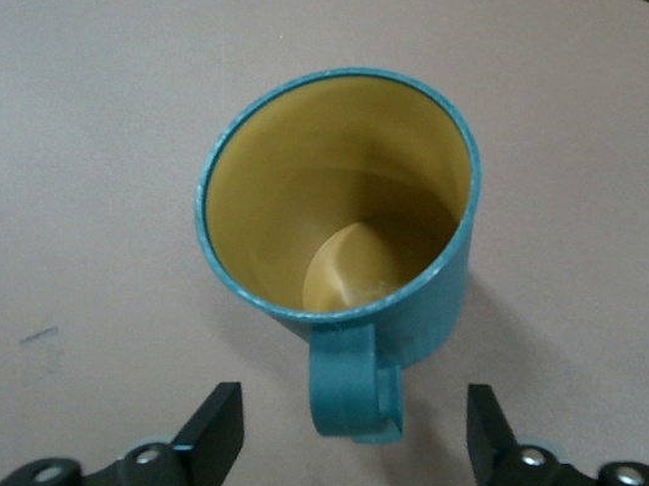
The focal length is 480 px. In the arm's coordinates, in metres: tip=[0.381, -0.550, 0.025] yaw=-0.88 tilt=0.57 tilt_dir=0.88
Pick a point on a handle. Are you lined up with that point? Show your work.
Handle: pixel (353, 394)
Where the gripper would land: (354, 419)
Offset right in the image ≈ 0.010 m
Offset up in the image ≈ 0.000 m
Image right, in the arm's axes = (cos(yaw), sin(yaw)) = (cos(-0.88), sin(-0.88)) = (0.637, -0.771)
Image up, in the arm's axes = (-sin(yaw), cos(yaw)) = (0.771, 0.637)
Move = offset right × image right + offset up × image up = 0.010 × (0.637, -0.771) + 0.000 × (0.771, 0.637) = (0.006, -0.008) m
New position = tip + move = (0.381, -0.550) + (0.006, -0.008) = (0.387, -0.558) m
Distance to move = √(0.006² + (-0.008)²) = 0.010 m
Lined up (within 0.02 m)? 0.010 < 0.02, so yes
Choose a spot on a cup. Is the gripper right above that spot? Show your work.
Cup: pixel (337, 190)
Where the gripper would land: (354, 419)
Offset right in the image ≈ -0.007 m
Offset up in the image ≈ 0.092 m
Image right, in the arm's axes = (cos(yaw), sin(yaw)) = (cos(-0.88), sin(-0.88)) = (0.637, -0.771)
Image up, in the arm's axes = (-sin(yaw), cos(yaw)) = (0.771, 0.637)
Move = offset right × image right + offset up × image up = -0.007 × (0.637, -0.771) + 0.092 × (0.771, 0.637) = (0.066, 0.064) m
New position = tip + move = (0.381, -0.550) + (0.066, 0.064) = (0.447, -0.486) m
Distance to move = √(0.066² + 0.064²) = 0.092 m
Lined up (within 0.02 m)? 0.092 ≥ 0.02, so no
